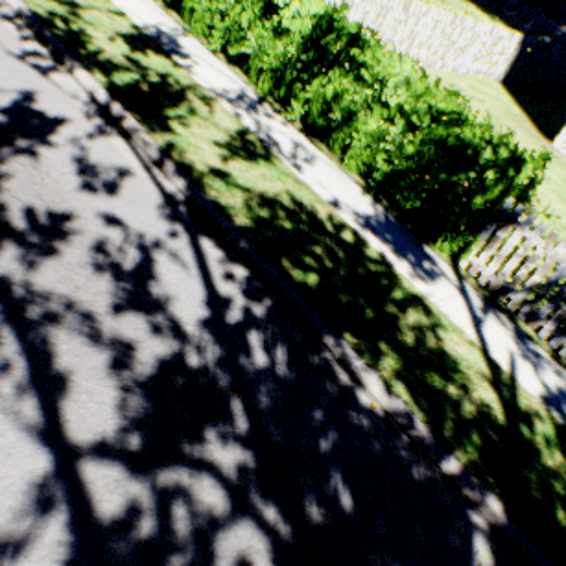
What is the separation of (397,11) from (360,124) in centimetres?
756

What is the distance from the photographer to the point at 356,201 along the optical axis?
9.12 metres

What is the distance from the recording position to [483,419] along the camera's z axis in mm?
6187

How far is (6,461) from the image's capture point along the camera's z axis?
3.93 m

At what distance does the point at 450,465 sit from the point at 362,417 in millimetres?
952

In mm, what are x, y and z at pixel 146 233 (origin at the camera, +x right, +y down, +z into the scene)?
(-1480, -503, 6595)

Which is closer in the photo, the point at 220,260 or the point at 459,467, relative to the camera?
the point at 459,467

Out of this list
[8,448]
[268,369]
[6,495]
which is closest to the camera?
[6,495]

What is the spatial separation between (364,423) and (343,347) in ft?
3.00

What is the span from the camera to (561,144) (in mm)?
17764

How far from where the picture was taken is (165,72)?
32.5ft

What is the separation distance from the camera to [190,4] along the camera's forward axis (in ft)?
37.7

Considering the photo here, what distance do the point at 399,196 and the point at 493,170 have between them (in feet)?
4.78

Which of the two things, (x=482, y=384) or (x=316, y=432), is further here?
(x=482, y=384)

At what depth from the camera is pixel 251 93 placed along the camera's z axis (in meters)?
10.8

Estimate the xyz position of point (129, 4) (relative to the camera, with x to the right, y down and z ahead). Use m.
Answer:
(-2.81, -5.06, 11.70)

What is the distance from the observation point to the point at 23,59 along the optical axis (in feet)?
28.1

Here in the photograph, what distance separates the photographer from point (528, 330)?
8.13 meters

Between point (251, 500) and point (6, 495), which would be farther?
point (251, 500)

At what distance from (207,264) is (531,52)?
775 inches

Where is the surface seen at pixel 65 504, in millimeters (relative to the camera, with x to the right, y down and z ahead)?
(-1457, 1498, 3853)

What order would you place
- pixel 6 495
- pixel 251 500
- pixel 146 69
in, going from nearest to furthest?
1. pixel 6 495
2. pixel 251 500
3. pixel 146 69

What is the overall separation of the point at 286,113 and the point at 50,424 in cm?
775
